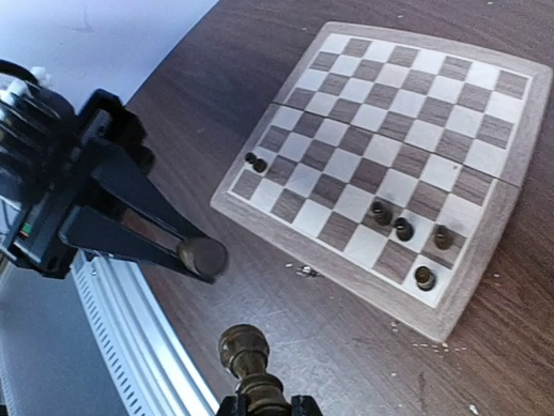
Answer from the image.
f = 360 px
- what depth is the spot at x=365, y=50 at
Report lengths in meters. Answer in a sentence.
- From where the picture was taken, the spot at x=365, y=50 is about 0.389 m away.
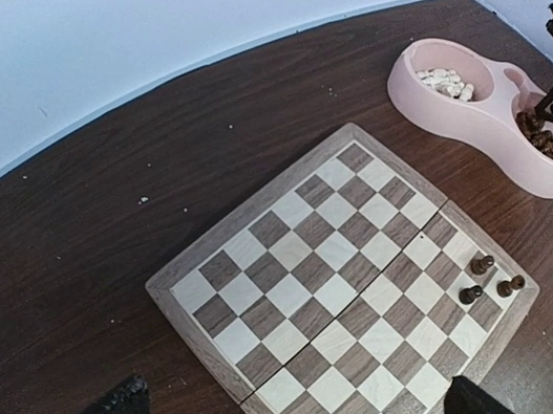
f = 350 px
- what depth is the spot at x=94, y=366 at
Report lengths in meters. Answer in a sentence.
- From where the picture was taken, the spot at x=94, y=366 is about 0.305 m away.
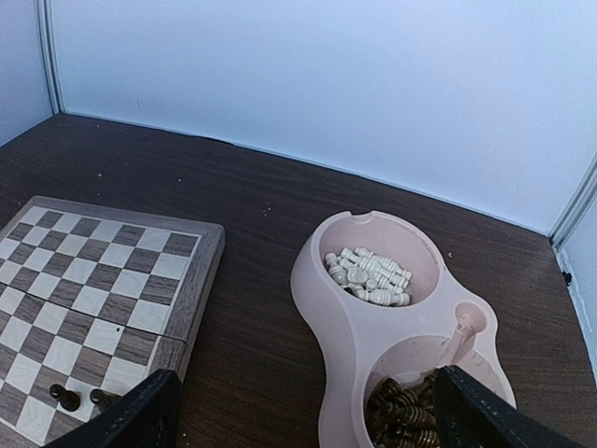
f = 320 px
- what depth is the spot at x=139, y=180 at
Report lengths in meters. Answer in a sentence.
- From where the picture was taken, the spot at x=139, y=180 is about 0.420 m away.
